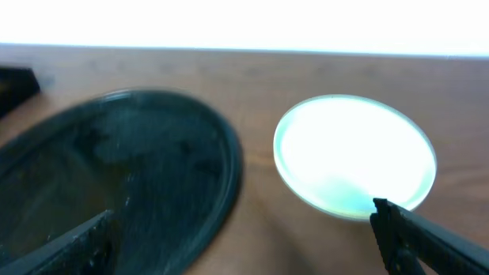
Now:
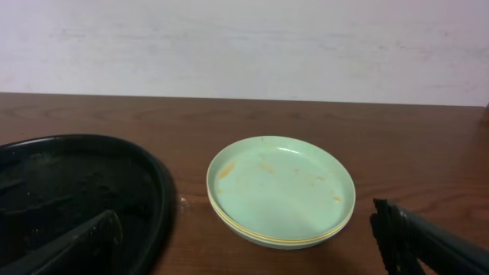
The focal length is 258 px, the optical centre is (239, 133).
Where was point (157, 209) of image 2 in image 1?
[228, 169]
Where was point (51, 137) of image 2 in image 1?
[129, 92]
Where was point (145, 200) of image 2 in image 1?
[215, 158]
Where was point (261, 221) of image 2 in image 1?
[328, 189]
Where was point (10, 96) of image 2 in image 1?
[89, 47]
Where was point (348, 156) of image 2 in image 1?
[430, 121]
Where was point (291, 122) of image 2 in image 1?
[364, 78]
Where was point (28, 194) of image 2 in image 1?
[118, 145]
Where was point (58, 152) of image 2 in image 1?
[136, 106]
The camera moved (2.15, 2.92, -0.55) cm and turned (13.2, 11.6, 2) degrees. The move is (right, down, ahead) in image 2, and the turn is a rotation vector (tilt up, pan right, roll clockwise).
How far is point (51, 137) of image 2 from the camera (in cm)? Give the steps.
Match in image 1: (129, 92)
Lens distortion: small
Without the rotation = (129, 92) rotated by (-13.2, -11.6, -2) degrees = (61, 156)
Parallax in y = 156 − 137 = 19 px
Pixels from centre = 156 − 133 = 23 px
Depth = (focal length × move down − pixels from centre × move ahead) ÷ parallax = (258 × 2.92 − 23 × (-0.55)) ÷ 19 = (753.36 − (-12.65)) ÷ 19 = 766.01 ÷ 19 = 40.3 cm
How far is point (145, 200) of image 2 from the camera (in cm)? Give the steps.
Match in image 1: (215, 158)
Lens distortion: small
Without the rotation = (215, 158) rotated by (-13.2, -11.6, -2) degrees = (160, 225)
Parallax in y = 225 − 200 = 25 px
Pixels from centre = 225 − 133 = 92 px
Depth = (focal length × move down − pixels from centre × move ahead) ÷ parallax = (258 × 2.92 − 92 × (-0.55)) ÷ 25 = (753.36 − (-50.6)) ÷ 25 = 803.96 ÷ 25 = 32.2 cm
